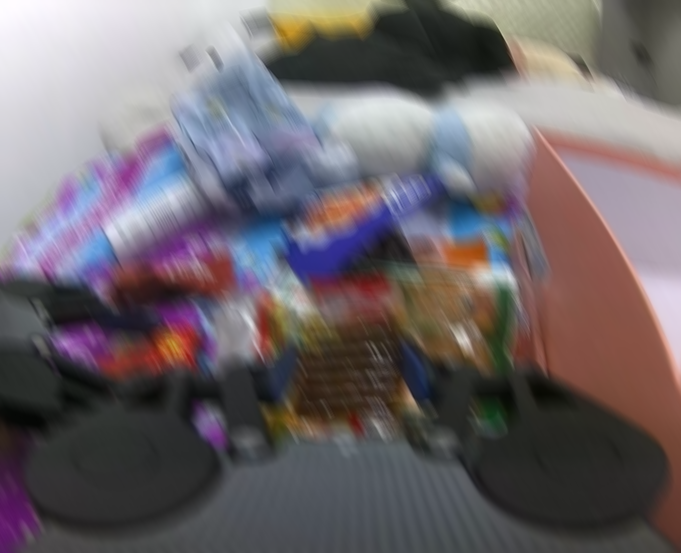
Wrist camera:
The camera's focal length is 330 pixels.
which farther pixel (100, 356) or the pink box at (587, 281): pixel (100, 356)
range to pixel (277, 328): 161 mm
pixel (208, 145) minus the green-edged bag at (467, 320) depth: 115 mm
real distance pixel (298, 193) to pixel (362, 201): 91 mm
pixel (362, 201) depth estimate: 231 mm
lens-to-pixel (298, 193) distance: 300 mm
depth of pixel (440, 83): 526 mm
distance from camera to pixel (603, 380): 92 mm
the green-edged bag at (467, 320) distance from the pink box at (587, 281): 70 mm
